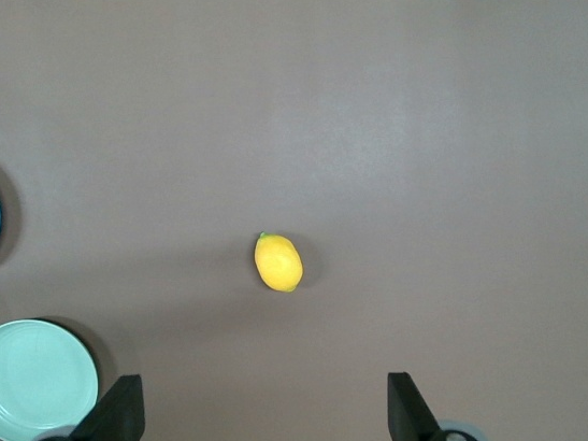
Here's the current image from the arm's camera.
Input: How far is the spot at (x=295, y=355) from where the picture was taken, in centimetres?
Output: 63.2 centimetres or so.
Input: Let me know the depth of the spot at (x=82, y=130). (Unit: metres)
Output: The spot at (x=82, y=130) sits about 0.603 metres away.
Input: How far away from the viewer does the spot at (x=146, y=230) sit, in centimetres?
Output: Approximately 61.6 centimetres.
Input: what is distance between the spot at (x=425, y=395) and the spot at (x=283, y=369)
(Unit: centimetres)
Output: Close to 22.4 centimetres.
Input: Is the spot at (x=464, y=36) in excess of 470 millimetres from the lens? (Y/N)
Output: Y
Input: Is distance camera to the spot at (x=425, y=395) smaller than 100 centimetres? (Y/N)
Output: Y
